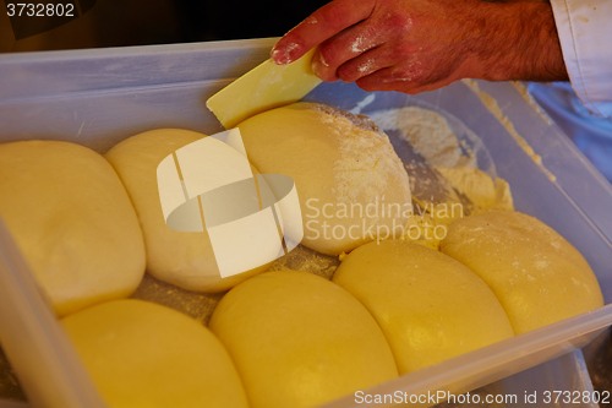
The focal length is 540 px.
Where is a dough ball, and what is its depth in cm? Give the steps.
Pixel: (422, 302)
Edges: (344, 259), (498, 341)
Span in pixels = sqrt((498 - 344)**2 + (341 - 259)**2) = 174 px
Physical span ~ 14.3 cm
Distance from the camera = focal length * physical span / span in pixels = 540 * 14.3 / 174 = 44.4 cm
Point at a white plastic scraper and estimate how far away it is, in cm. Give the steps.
Pixel: (263, 90)
Edges: (212, 112), (311, 70)
Span in pixels = sqrt((311 - 212)**2 + (112 - 70)**2) = 108 px
Physical span ~ 9.9 cm
Distance from the camera = focal length * physical span / span in pixels = 540 * 9.9 / 108 = 49.5 cm
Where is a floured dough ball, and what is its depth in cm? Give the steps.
Pixel: (152, 358)
Edges: (61, 324), (245, 395)
Span in pixels = sqrt((245 - 61)**2 + (395 - 324)**2) = 197 px
Physical span ~ 12.6 cm
Distance from the camera = focal length * physical span / span in pixels = 540 * 12.6 / 197 = 34.5 cm
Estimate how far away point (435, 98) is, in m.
0.669
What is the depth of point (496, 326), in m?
0.444
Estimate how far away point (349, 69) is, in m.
0.491
